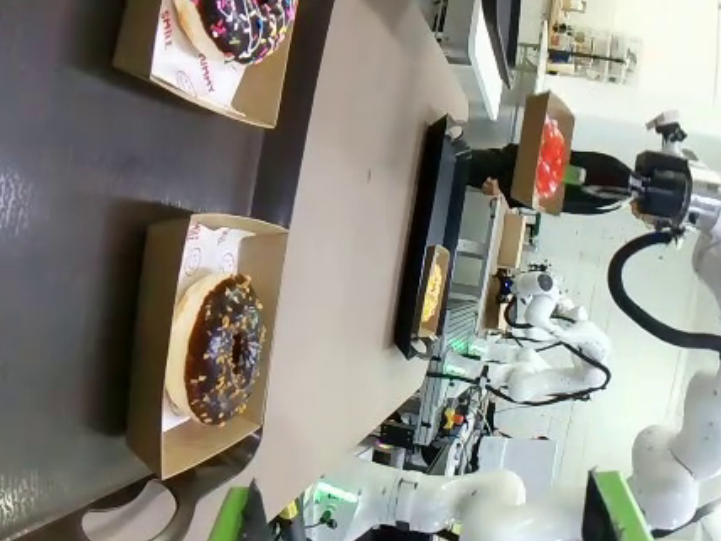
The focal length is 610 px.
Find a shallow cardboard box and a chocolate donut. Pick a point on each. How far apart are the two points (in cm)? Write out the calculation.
Shallow cardboard box: pixel (258, 95), depth ≈ 36.0 cm
Chocolate donut: pixel (218, 331), depth ≈ 34.4 cm
Difference in the image plane ≈ 14.8 cm
Depth difference = 36.0 - 34.4 = 1.6 cm
Distance = √(difference in the image plane² + depth difference²) = √(14.8² + 1.6²) = 14.9 cm
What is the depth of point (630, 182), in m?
0.803
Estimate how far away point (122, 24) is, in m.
0.247
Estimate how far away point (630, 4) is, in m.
4.485
